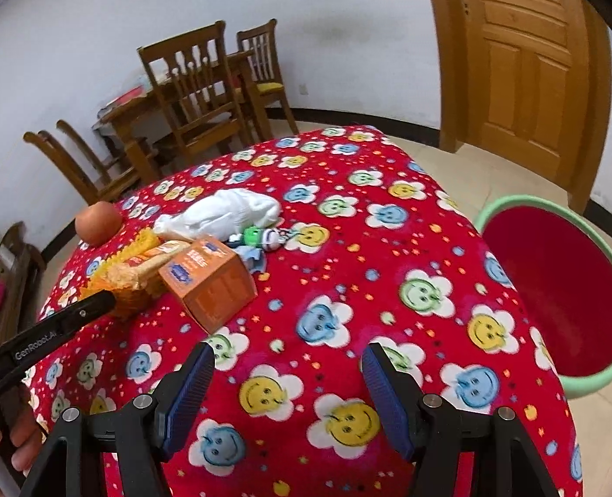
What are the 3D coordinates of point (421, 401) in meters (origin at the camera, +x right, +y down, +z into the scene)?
(0.037, 0.047, 0.069)

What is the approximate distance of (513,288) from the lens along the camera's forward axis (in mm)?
158

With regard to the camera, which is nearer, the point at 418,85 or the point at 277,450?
the point at 277,450

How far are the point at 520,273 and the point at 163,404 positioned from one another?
44.6 cm

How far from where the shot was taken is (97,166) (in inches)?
53.76

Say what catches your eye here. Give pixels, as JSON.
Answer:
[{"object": "red basin", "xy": [559, 292]}]

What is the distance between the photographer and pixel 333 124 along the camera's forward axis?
193.7 cm

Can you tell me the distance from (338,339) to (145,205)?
37.1 centimetres

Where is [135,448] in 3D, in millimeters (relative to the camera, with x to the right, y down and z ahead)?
(-43, 50, 44)

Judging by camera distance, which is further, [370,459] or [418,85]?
[418,85]

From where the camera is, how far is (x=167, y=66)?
0.811 metres

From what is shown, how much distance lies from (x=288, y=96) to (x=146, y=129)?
1214 mm

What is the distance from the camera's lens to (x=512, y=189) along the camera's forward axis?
108.8 cm

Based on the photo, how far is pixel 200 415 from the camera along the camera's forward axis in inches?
5.22

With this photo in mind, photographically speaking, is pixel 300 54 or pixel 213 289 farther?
pixel 300 54

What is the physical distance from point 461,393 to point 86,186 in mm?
1467

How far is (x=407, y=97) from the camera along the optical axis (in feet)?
4.554

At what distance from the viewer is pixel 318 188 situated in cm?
28.6
